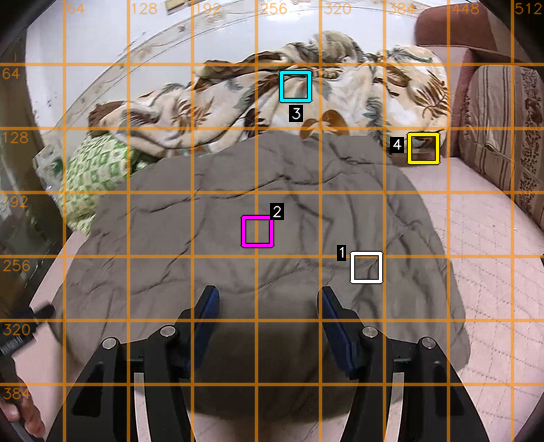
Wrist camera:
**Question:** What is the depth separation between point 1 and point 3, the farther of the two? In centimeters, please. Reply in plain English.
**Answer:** Close to 27.4 cm.

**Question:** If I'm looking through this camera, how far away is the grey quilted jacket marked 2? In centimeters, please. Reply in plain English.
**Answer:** Approximately 17.4 cm.

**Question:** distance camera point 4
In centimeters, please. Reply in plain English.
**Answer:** The depth is 35.8 cm.

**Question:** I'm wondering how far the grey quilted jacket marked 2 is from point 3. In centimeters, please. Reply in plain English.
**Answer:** roughly 41.2 cm

